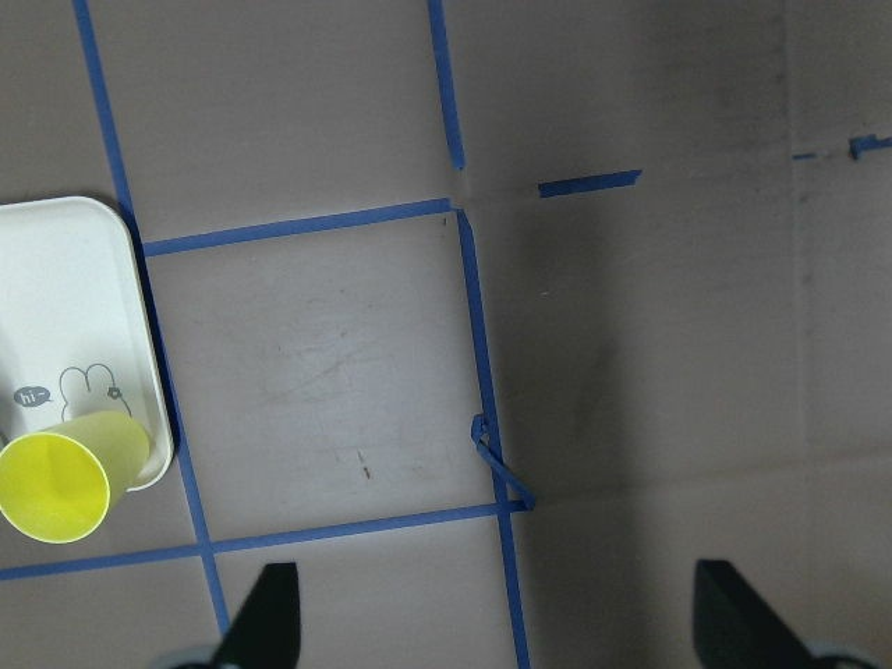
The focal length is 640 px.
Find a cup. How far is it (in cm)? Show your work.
Pixel: (66, 473)
Edge pixels: (58, 425), (93, 529)
Apparent size = √((93 - 58)² + (529 - 425)²) = 110 px
Actual size ≈ 7.3 cm
Depth = focal length · actual size / apparent size = 640 · 7.3 / 110 = 42.5 cm
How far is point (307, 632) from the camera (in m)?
0.534
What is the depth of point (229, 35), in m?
0.444
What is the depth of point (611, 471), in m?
0.507
